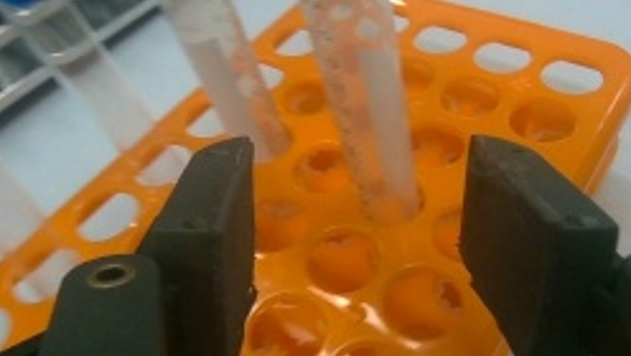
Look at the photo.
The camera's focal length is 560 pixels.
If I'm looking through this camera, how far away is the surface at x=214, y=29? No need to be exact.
0.13m
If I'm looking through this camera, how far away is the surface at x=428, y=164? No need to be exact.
0.15m
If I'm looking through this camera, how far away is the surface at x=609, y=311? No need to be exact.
0.07m
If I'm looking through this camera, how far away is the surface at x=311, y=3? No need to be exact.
0.10m
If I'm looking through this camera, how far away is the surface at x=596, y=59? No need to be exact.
0.17m
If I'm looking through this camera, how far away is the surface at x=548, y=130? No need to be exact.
0.16m
